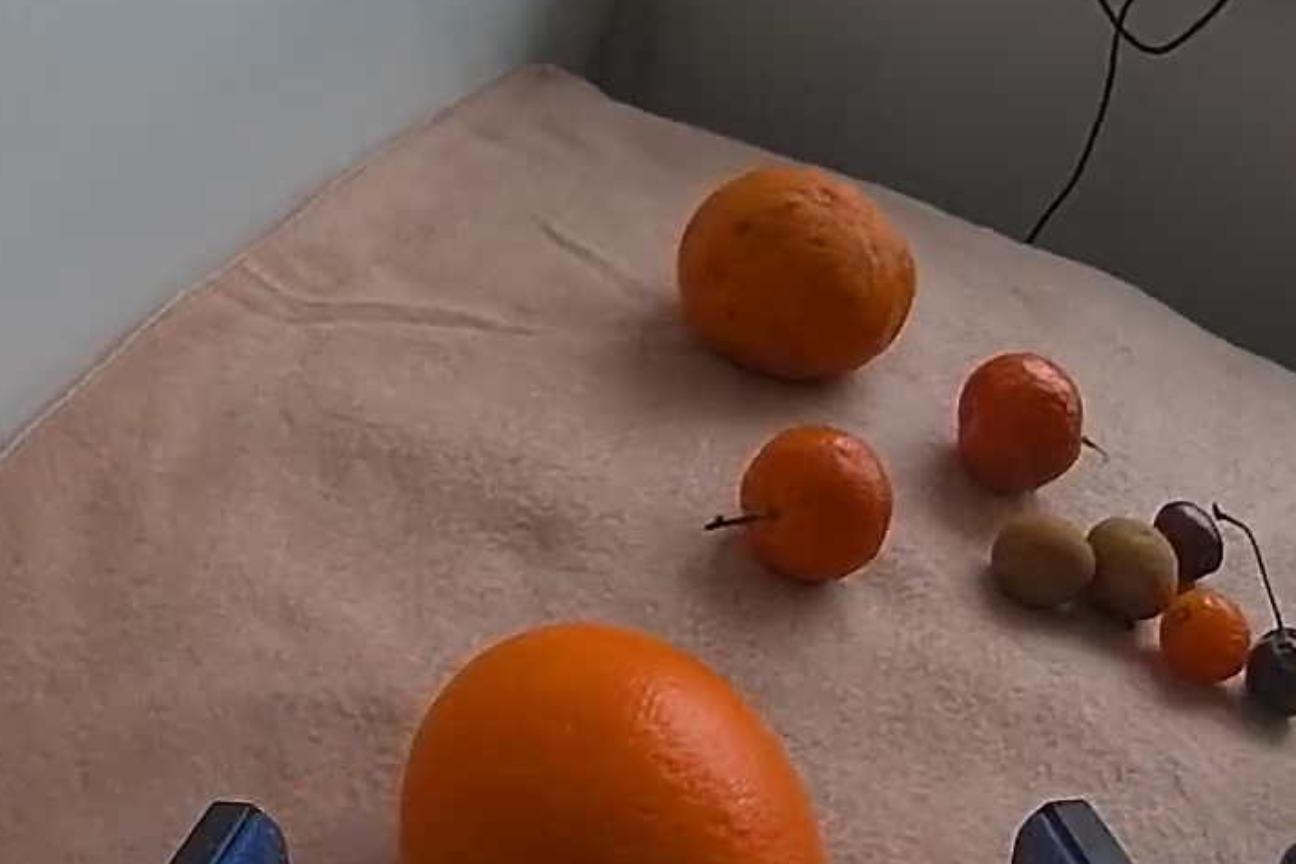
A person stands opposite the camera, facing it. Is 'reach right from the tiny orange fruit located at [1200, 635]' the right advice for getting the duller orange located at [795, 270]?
Yes.
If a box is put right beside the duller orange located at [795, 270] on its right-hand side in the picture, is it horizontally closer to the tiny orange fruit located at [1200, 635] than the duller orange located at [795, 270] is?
Yes.
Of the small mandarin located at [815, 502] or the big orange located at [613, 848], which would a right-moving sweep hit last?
The small mandarin.
